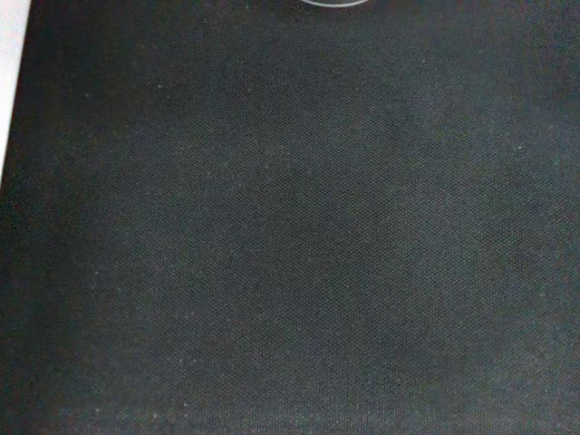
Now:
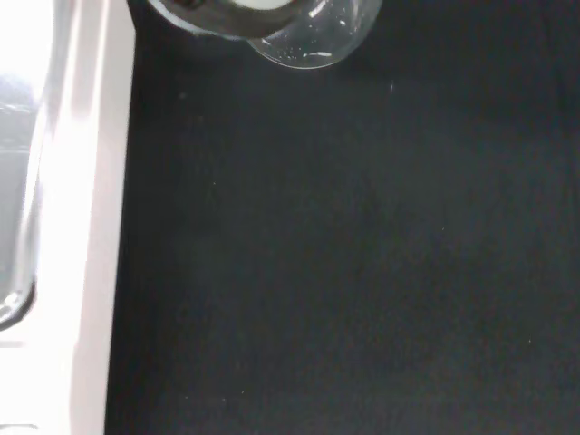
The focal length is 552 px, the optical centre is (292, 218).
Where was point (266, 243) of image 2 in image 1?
[235, 174]
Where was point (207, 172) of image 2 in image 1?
[148, 71]
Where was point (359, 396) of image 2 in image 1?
[375, 414]
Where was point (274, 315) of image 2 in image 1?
[242, 285]
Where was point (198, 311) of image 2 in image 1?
[126, 277]
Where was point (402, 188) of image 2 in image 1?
[452, 88]
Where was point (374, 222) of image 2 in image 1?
[405, 140]
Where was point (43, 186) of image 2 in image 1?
out of view
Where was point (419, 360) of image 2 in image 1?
[476, 357]
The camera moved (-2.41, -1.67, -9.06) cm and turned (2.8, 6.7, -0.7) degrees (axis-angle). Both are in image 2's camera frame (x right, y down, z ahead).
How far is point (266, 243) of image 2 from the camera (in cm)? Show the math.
Same point in image 1: (235, 174)
Lens distortion: small
With the camera's turn undone = (235, 174) rotated by (-2.8, -6.7, 0.7) degrees = (169, 199)
Shift in x = 169 - 266 = -97 px
Pixels from centre = 169 - 292 = -123 px
Depth = (focal length * move right - pixels from centre * move ahead) / shift = (552 * (-2.41) - (-123) * (-9.06)) / (-97) = (-1330.32 - 1114.38) / (-97) = -2444.7 / (-97) = 25.2 cm
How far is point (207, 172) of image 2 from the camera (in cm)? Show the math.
Same point in image 1: (148, 71)
Lens distortion: small
With the camera's turn undone = (148, 71) rotated by (-2.8, -6.7, 0.7) degrees = (80, 92)
Shift in x = 80 - 207 = -127 px
Pixels from centre = 80 - 292 = -212 px
Depth = (focal length * move right - pixels from centre * move ahead) / shift = (552 * (-2.41) - (-212) * (-9.06)) / (-127) = (-1330.32 - 1920.72) / (-127) = -3251.04 / (-127) = 25.6 cm
